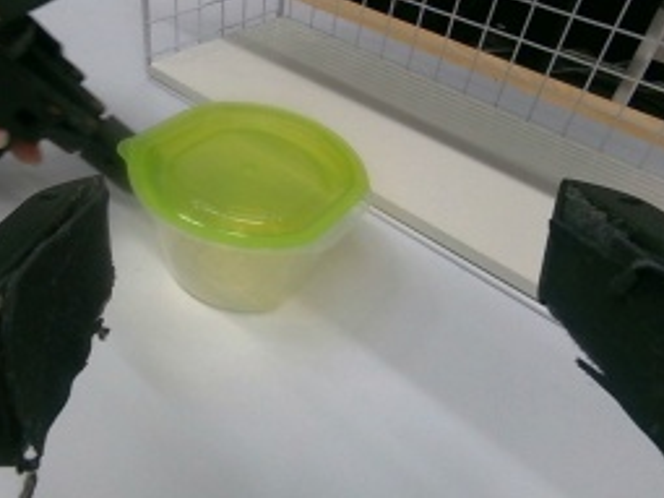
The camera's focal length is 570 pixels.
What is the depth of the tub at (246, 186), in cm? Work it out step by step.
Real size ≈ 10.0 cm
Opposite edges: (160, 244), (349, 149)
Size in the image = sqrt((349 - 160)^2 + (244 - 149)^2) = 212 px
Distance = focal length * real size / size in the image = 570 * 10.0 / 212 = 26.9 cm
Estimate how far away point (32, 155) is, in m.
0.284
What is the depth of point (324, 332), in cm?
26.6
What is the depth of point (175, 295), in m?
0.274
